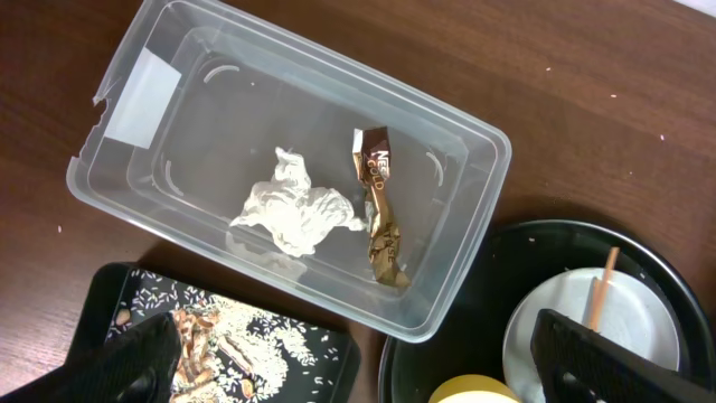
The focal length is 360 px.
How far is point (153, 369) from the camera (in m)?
0.084
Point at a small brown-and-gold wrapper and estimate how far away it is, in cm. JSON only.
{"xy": [371, 144], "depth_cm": 34.6}
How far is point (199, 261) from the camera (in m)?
0.386
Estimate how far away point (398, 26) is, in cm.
39.3
